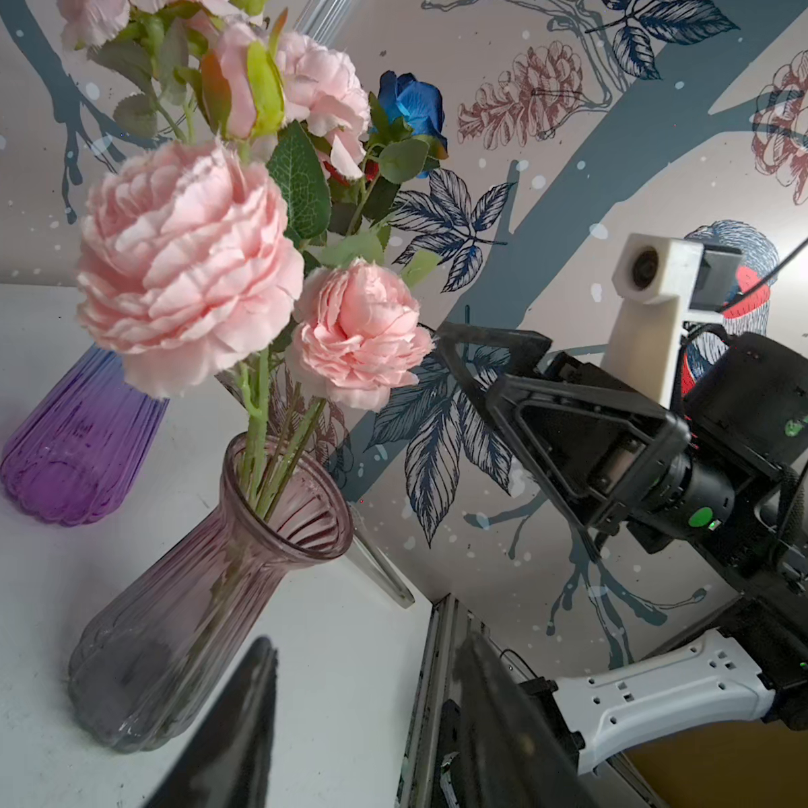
**Question:** Is the x-value of the pink vase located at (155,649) larger than that of the blue rose located at (407,96) in the image?
**Answer:** no

**Question:** For a person standing opposite the camera and facing it, which side of the big pink flower located at (191,264) is the blue rose located at (407,96) on from their point of view, right or left?
**Answer:** left

**Question:** Judging sizes from this photo as if everything were the same distance away, would you underestimate or overestimate the size of the pink vase relative to the big pink flower located at (191,264)?
**Answer:** underestimate

**Question:** For a narrow frame that holds only half the photo, right or left, which half should go in so the pink vase is included?
**Answer:** left

**Question:** Does a band rising from the image's bottom edge touch the pink vase before it touches the big pink flower located at (191,264)?
**Answer:** yes

**Question:** Reading the image from its top edge downward, does the pink vase come after the big pink flower located at (191,264)?
**Answer:** yes

